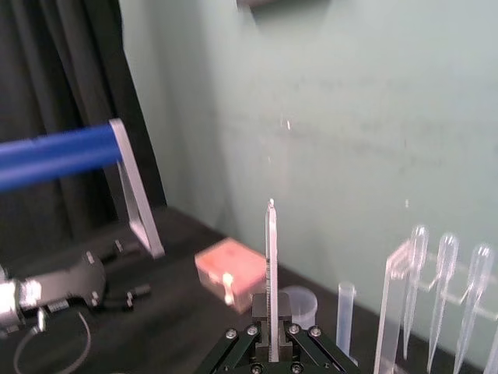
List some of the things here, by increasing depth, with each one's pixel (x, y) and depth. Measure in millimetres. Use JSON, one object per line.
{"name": "clear plastic pipette", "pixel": [482, 258], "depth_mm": 231}
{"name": "clear plastic pipette", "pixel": [448, 246], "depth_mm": 248}
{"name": "clear plastic pipette", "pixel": [419, 241], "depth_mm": 266}
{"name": "clear acrylic rack", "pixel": [411, 269], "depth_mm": 281}
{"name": "clear plastic tube", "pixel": [346, 290], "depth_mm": 331}
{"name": "translucent plastic cup", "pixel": [303, 302], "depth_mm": 425}
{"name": "clear plastic tube", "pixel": [26, 339], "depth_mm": 480}
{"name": "pink box", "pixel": [233, 271], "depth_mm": 505}

